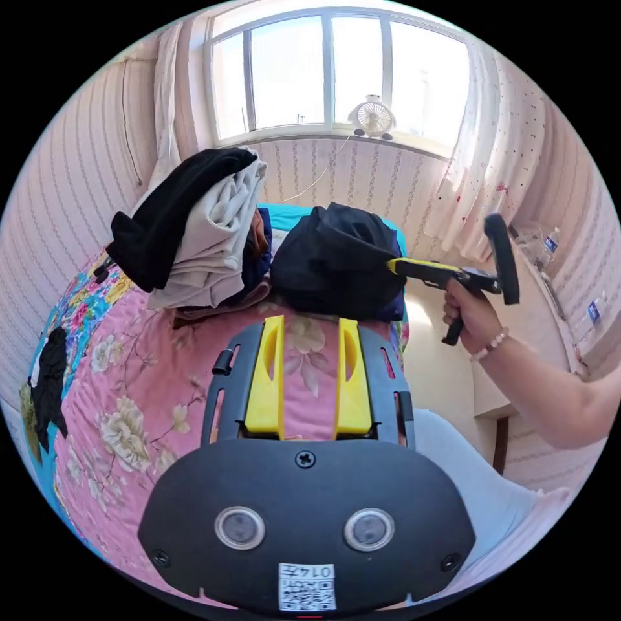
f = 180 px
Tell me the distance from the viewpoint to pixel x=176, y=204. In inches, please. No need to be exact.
8 inches
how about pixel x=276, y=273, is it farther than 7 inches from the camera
yes
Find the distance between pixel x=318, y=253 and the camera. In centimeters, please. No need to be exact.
38 centimeters
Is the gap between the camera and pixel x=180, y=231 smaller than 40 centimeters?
yes
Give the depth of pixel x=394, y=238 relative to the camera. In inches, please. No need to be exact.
19 inches
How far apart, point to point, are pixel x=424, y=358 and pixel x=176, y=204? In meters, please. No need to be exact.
1.29 meters
